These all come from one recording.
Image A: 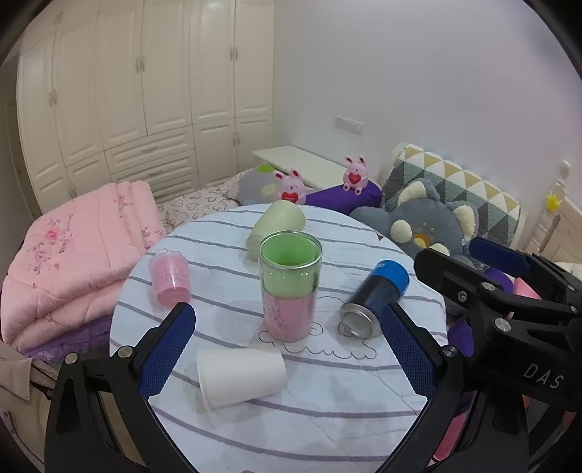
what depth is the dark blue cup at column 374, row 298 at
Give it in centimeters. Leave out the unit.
26.0
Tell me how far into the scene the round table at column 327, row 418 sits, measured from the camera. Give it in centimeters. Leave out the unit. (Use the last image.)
18.9
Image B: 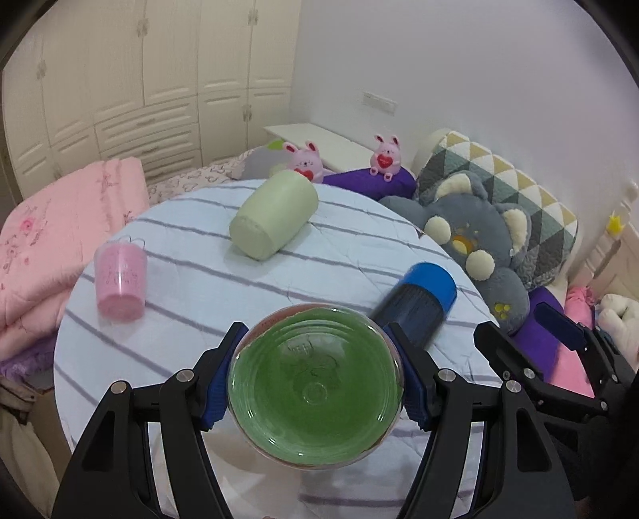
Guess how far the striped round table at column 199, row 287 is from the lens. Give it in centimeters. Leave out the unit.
24.8
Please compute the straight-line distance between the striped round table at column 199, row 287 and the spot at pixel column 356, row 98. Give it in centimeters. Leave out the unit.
147.6
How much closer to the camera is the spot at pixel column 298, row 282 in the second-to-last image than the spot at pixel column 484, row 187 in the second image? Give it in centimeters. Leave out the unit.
46.5
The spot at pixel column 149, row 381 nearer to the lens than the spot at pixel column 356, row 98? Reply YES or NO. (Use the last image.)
YES
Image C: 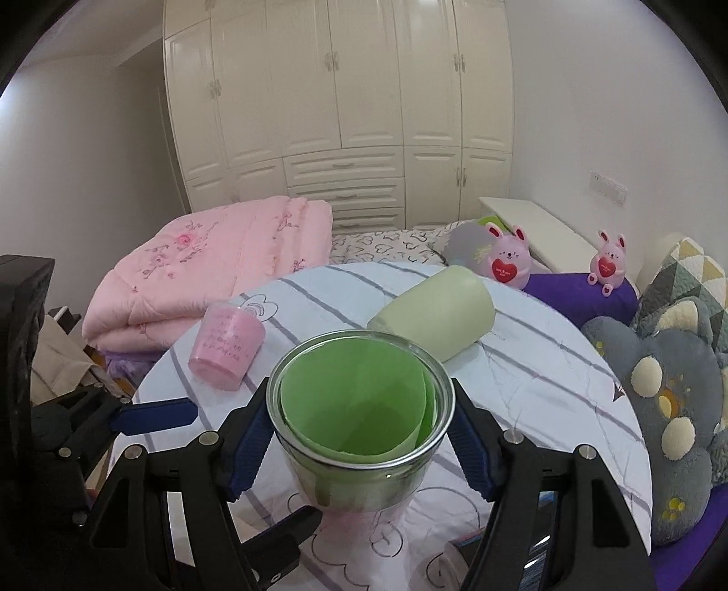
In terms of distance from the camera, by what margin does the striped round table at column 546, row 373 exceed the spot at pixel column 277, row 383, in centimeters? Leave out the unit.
13.0
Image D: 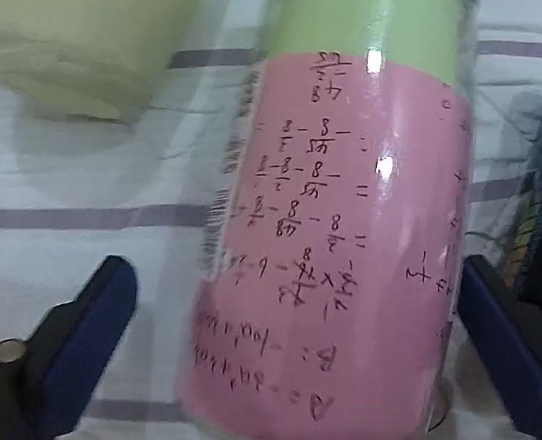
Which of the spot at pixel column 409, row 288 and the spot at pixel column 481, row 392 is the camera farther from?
spot at pixel column 481, row 392
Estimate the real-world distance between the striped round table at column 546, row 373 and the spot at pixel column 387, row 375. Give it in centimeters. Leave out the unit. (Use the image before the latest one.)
21.3
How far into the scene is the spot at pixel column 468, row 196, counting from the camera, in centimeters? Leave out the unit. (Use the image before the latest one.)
173.4
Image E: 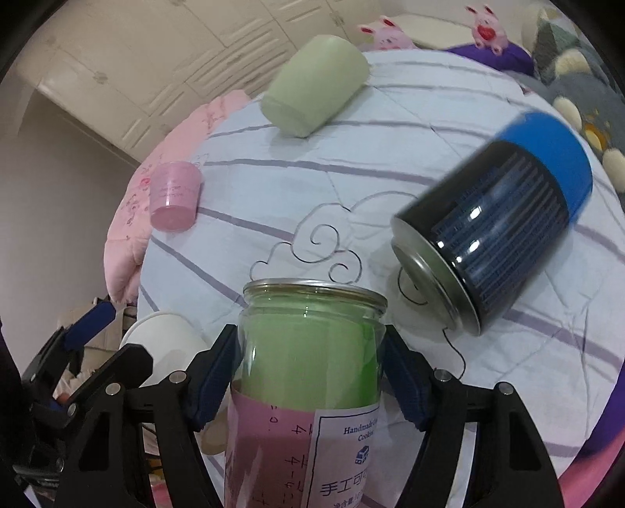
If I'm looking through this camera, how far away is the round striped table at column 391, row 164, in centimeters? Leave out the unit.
15.6
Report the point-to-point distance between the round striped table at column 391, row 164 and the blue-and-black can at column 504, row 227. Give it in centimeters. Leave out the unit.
11.5
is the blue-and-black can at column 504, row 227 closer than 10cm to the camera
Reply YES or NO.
YES
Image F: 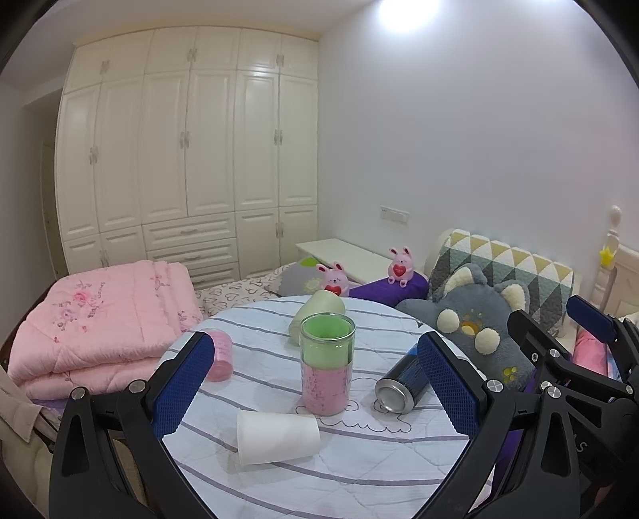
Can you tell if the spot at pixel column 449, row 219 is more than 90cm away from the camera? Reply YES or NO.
YES
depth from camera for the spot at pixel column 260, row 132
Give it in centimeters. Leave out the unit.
181.8
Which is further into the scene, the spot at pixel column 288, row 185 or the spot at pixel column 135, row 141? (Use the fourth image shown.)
spot at pixel column 135, row 141
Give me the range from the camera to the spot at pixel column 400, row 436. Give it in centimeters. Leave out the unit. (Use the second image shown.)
16.1
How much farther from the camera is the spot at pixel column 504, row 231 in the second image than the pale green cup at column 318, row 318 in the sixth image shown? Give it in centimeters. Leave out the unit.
28.1
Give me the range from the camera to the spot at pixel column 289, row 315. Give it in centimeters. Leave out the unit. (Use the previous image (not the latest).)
8.5
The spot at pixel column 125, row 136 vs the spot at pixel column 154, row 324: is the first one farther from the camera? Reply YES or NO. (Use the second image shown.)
YES
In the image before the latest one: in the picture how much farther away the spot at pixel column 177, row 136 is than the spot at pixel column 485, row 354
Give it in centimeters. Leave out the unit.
91.4
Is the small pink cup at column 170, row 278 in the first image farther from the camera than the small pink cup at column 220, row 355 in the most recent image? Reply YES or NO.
NO
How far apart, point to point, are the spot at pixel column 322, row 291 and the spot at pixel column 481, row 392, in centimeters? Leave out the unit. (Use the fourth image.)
10.1
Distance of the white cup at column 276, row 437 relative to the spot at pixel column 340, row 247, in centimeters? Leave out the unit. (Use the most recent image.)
171.3
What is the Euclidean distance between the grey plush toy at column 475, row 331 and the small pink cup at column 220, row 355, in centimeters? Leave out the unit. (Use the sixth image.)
80.5
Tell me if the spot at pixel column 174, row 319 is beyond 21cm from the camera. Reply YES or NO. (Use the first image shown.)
NO
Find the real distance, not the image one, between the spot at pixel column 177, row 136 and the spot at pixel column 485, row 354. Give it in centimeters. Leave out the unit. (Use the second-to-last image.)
141.3
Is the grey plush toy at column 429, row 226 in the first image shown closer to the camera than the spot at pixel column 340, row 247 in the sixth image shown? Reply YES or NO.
YES
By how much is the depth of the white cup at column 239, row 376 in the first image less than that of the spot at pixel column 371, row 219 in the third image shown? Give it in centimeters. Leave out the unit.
168.0
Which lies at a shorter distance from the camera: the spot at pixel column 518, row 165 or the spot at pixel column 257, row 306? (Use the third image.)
spot at pixel column 257, row 306
